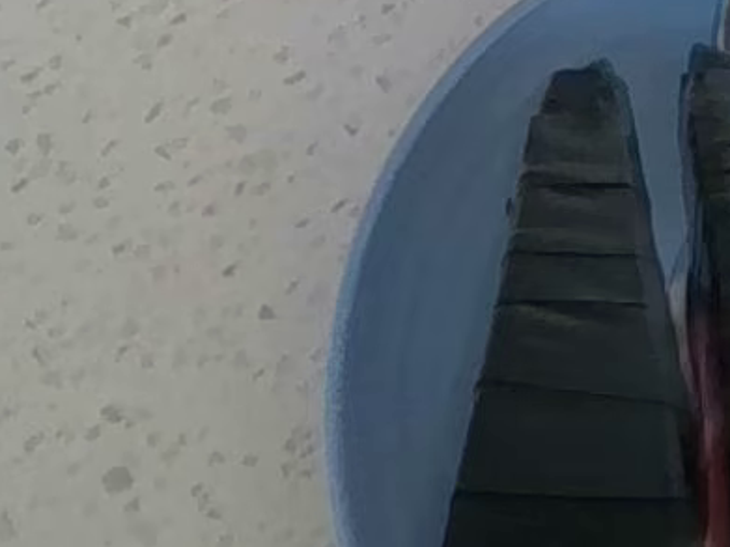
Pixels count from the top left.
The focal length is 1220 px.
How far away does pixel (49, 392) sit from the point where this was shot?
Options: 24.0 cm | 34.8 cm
24.0 cm
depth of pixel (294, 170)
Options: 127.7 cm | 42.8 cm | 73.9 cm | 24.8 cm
24.8 cm
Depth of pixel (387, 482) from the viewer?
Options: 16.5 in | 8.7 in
8.7 in
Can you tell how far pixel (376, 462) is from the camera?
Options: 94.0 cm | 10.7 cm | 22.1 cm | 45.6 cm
22.1 cm
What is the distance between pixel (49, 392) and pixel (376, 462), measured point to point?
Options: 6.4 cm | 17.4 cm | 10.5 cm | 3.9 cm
6.4 cm
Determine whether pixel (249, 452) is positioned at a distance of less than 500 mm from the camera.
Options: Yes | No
Yes
